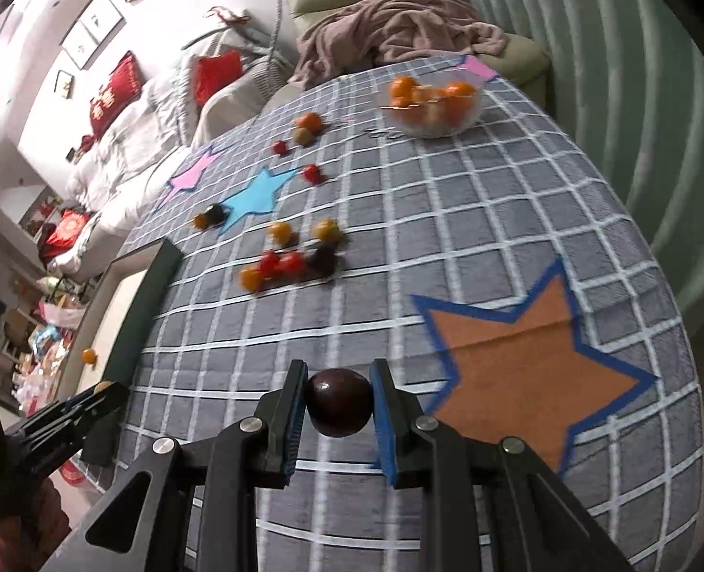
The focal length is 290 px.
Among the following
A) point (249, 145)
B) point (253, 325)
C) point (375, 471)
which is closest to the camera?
point (375, 471)

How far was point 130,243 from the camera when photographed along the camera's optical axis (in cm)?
47.3

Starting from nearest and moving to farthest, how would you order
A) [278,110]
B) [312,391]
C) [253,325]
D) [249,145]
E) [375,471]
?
[312,391] → [375,471] → [253,325] → [249,145] → [278,110]

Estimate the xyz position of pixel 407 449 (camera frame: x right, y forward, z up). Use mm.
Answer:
(15, 67, -42)

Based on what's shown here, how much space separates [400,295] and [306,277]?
0.253ft

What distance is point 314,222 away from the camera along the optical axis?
262mm

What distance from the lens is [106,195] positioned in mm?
1732

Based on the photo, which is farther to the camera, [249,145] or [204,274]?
[249,145]

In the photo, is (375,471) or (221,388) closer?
(375,471)

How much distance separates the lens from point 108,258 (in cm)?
160.7

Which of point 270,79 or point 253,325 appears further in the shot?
point 270,79

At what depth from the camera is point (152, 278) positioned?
0.287 meters

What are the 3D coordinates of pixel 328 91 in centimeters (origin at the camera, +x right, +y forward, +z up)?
(-4.3, 50.7, 40.0)

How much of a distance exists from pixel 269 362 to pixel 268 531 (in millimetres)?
115

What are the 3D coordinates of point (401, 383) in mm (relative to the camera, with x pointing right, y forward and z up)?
(28, 153, -53)

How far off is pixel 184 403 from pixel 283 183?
0.261 meters

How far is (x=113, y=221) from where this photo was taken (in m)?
1.317

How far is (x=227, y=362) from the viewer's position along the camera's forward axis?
0.206m

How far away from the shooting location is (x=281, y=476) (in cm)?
5.8

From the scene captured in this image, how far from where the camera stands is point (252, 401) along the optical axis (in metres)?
0.179

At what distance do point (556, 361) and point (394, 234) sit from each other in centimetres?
14.3

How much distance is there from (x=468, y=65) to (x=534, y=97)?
1.589 feet

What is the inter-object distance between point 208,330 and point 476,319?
0.213 meters
